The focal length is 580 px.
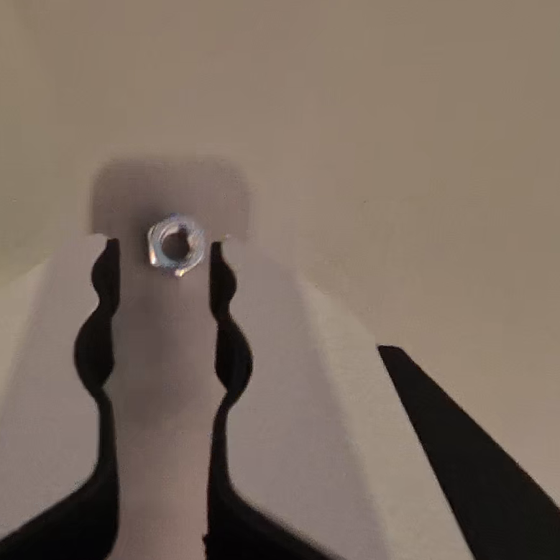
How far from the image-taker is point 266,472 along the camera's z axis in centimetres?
7.3

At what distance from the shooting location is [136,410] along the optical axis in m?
0.167

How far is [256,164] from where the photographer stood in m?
0.184

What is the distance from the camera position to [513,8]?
21.9 centimetres

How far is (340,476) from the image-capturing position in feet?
0.245

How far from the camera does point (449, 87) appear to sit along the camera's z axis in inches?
8.24

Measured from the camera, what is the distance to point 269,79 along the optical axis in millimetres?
187

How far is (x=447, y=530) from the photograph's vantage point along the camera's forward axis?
0.071 m
